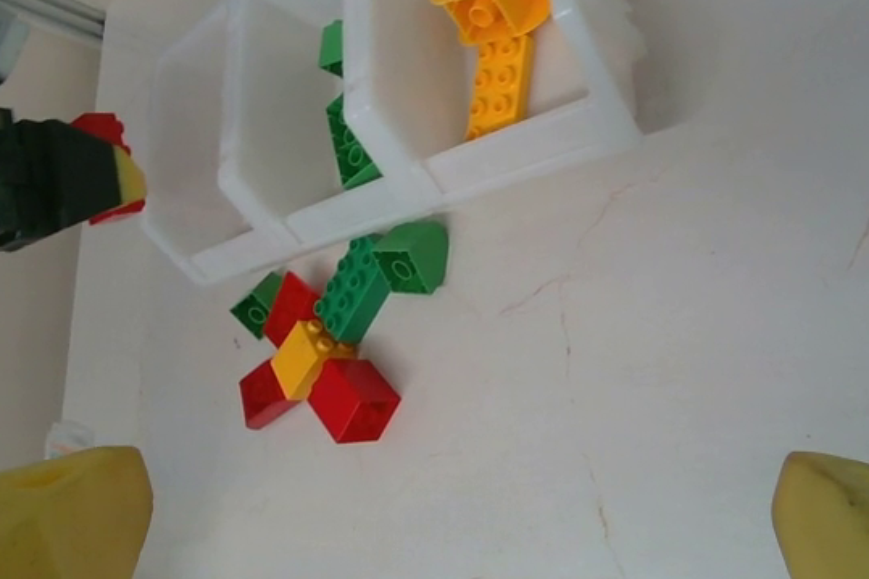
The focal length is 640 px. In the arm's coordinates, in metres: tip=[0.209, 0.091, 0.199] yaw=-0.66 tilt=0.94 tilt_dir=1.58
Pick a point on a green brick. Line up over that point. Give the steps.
Green brick: at (411, 254)
Spot straight below the gripper: (788, 429)
Error right in the picture ≈ -0.171 m
Error up in the picture ≈ 0.086 m
Picture right, in the arm's axes = (cos(yaw), sin(yaw)) = (cos(-0.66), sin(-0.66)) = (0.790, -0.613)
Picture up, in the arm's axes = (-sin(yaw), cos(yaw)) = (0.613, 0.790)
Move = error right * picture right + error up * picture up = -0.171 * (0.790, -0.613) + 0.086 * (0.613, 0.790) = (-0.082, 0.173) m
New position = tip + move = (0.209, 0.091) + (-0.082, 0.173) = (0.127, 0.264) m
Length of the move = sqrt((-0.082)^2 + 0.173^2) = 0.191 m
Lined up before moving (within 0.02 m)? 0.191 >= 0.02, so no
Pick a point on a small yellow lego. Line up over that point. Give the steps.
Small yellow lego: at (505, 60)
Spot straight below the gripper: (788, 429)
Error right in the picture ≈ -0.116 m
Error up in the picture ≈ 0.187 m
Picture right, in the arm's axes = (cos(yaw), sin(yaw)) = (cos(-0.66), sin(-0.66)) = (0.790, -0.613)
Picture up, in the arm's axes = (-sin(yaw), cos(yaw)) = (0.613, 0.790)
Move = error right * picture right + error up * picture up = -0.116 * (0.790, -0.613) + 0.187 * (0.613, 0.790) = (0.023, 0.219) m
New position = tip + move = (0.209, 0.091) + (0.023, 0.219) = (0.232, 0.310) m
Length of the move = sqrt(0.023^2 + 0.219^2) = 0.220 m
Lined up before moving (within 0.02 m)? 0.220 >= 0.02, so no
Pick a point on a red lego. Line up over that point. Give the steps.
Red lego: at (353, 399)
Spot straight below the gripper: (788, 429)
Error right in the picture ≈ -0.213 m
Error up in the picture ≈ 0.010 m
Picture right, in the arm's axes = (cos(yaw), sin(yaw)) = (cos(-0.66), sin(-0.66)) = (0.790, -0.613)
Picture up, in the arm's axes = (-sin(yaw), cos(yaw)) = (0.613, 0.790)
Move = error right * picture right + error up * picture up = -0.213 * (0.790, -0.613) + 0.010 * (0.613, 0.790) = (-0.162, 0.138) m
New position = tip + move = (0.209, 0.091) + (-0.162, 0.138) = (0.047, 0.229) m
Length of the move = sqrt((-0.162)^2 + 0.138^2) = 0.213 m
Lined up before moving (within 0.02 m)? 0.213 >= 0.02, so no
